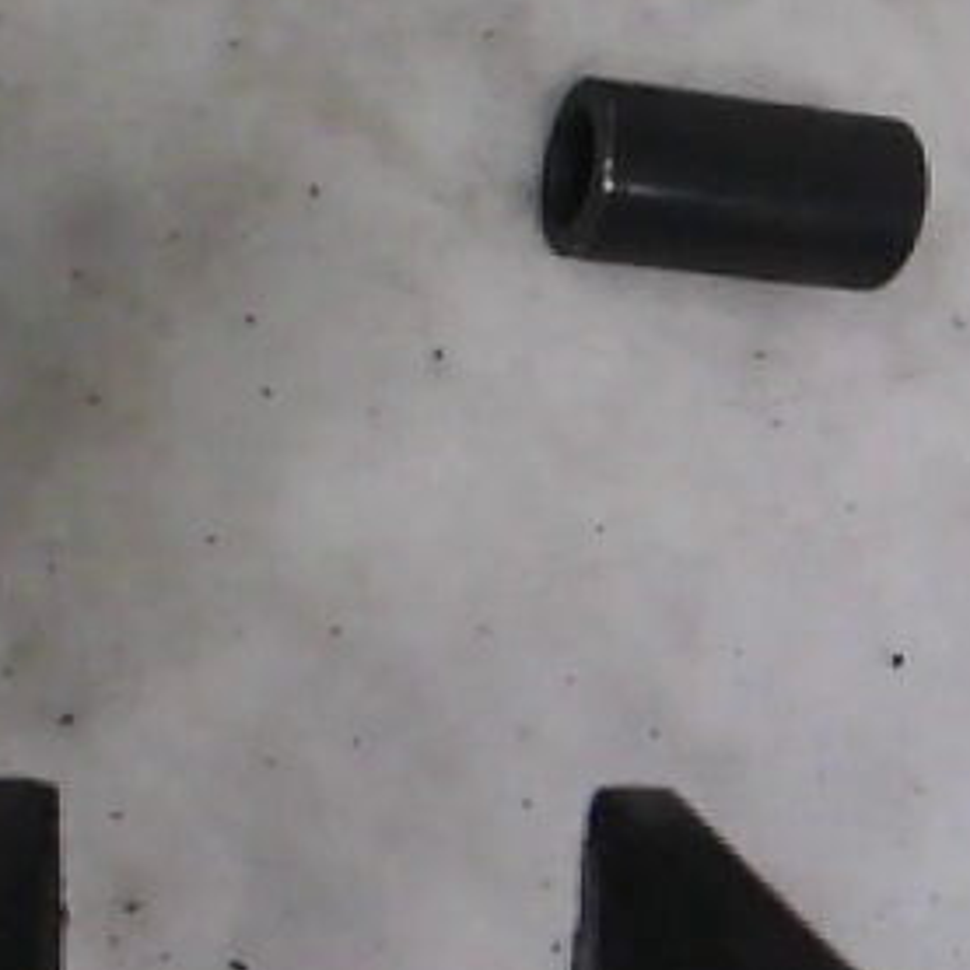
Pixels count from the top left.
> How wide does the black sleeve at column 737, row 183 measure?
1.7 centimeters
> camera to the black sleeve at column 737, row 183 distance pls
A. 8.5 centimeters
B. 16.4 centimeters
B.
